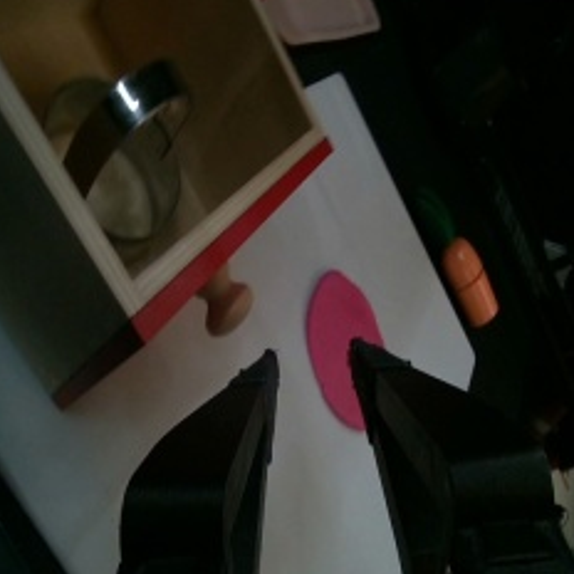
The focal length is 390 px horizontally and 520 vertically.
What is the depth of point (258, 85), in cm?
16.3
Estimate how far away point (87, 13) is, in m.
0.190
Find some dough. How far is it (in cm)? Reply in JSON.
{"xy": [342, 382], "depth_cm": 26.2}
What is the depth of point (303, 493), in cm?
22.5
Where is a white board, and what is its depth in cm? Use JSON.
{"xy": [399, 243], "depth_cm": 37.0}
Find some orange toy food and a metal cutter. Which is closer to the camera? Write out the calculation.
Orange toy food: pixel (468, 278), depth ≈ 41.0 cm
Metal cutter: pixel (129, 134), depth ≈ 11.9 cm
Compare the depths: 11.9 < 41.0
Closer: metal cutter
